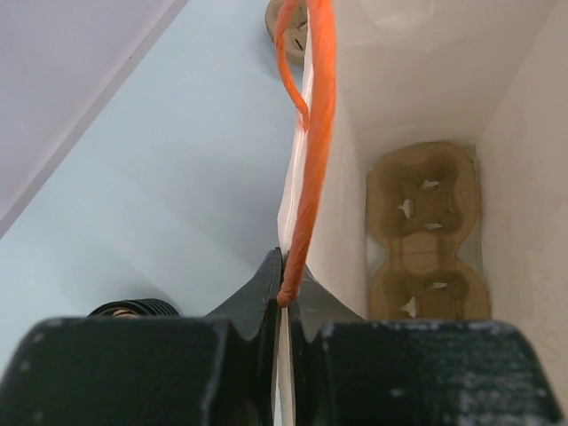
### What's the z-distance of the point at (48, 176) from the camera? Use a full sentence.
The distance between the lens and the point at (48, 176) is 50.4 cm.

### how far is it the point at (245, 193) to the point at (247, 287)
Use a full sentence.
From the point at (245, 193) to the point at (247, 287) it is 36.9 cm.

### Can you measure the point at (461, 336) to the point at (477, 19)? Use a full sentence.
The distance separating the point at (461, 336) and the point at (477, 19) is roughly 22.0 cm.

### Give me the difference in range between the point at (245, 193) and the point at (57, 352), the first being farther. Use a full sentence.
From the camera, the point at (245, 193) is more distant than the point at (57, 352) by 43.0 cm.

### depth check: the point at (181, 272) vs the point at (477, 19), which is farther
Use a full sentence.
For the point at (181, 272) versus the point at (477, 19), the deeper object is the point at (181, 272).

